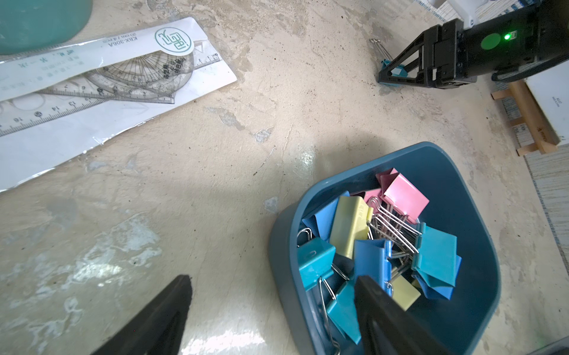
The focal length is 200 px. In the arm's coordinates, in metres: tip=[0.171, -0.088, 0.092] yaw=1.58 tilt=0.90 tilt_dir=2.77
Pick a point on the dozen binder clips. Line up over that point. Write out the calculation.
Dozen binder clips: pixel (403, 194)
Spot straight below the gripper: (237, 271)
Gap right in the picture ≈ 0.166 m
Gap up in the picture ≈ 0.068 m
Picture right, in the arm's axes = (cos(yaw), sin(yaw)) = (cos(1.58), sin(1.58)) = (-0.009, 1.000)
Picture up, in the arm's axes = (-sin(yaw), cos(yaw)) = (-1.000, -0.009)
Move = gap right · picture right + gap up · picture up = 0.166 · (-0.009, 1.000) + 0.068 · (-1.000, -0.009) = (-0.069, 0.165) m
Goal = tip + move = (0.171, -0.088) + (-0.069, 0.165) = (0.102, 0.077) m
Length of the move = √((-0.069)² + 0.165²) = 0.179 m
Already lined up (within 0.02 m)? 0.179 ≥ 0.02, so no
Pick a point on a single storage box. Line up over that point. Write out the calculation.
Single storage box: pixel (442, 183)
Spot straight below the gripper: (237, 271)
Gap right in the picture ≈ 0.222 m
Gap up in the picture ≈ 0.083 m
Picture right, in the arm's axes = (cos(yaw), sin(yaw)) = (cos(1.58), sin(1.58)) = (-0.009, 1.000)
Picture up, in the arm's axes = (-sin(yaw), cos(yaw)) = (-1.000, -0.009)
Move = gap right · picture right + gap up · picture up = 0.222 · (-0.009, 1.000) + 0.083 · (-1.000, -0.009) = (-0.085, 0.221) m
Goal = tip + move = (0.171, -0.088) + (-0.085, 0.221) = (0.086, 0.133) m
Length of the move = √((-0.085)² + 0.221²) = 0.237 m
Already lined up (within 0.02 m)? 0.237 ≥ 0.02, so no
